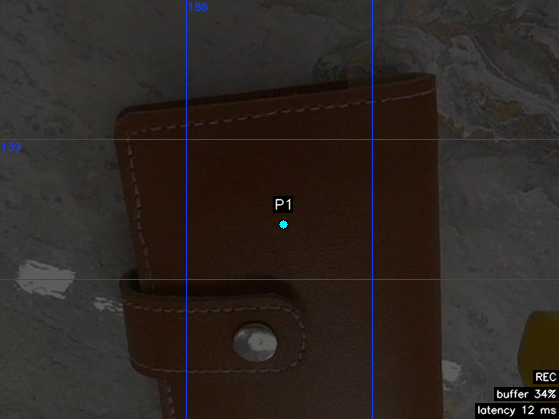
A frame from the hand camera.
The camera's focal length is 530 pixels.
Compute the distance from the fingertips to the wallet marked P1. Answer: About 0.030m.
